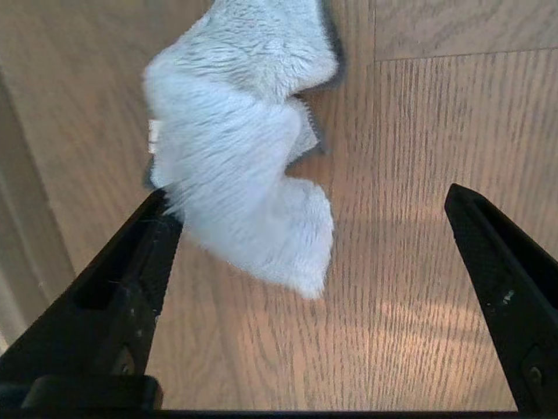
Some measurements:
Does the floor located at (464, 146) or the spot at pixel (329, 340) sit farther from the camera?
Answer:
The spot at pixel (329, 340)
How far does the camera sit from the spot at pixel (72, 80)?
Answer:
24.8 cm
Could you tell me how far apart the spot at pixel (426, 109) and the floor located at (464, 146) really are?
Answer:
3.5 cm
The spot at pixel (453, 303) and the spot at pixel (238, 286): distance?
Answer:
16.9 cm
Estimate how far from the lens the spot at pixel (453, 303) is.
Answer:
29.1 cm
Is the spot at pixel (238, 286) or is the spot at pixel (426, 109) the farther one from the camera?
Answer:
The spot at pixel (238, 286)
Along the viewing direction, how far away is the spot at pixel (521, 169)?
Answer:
24.0 cm
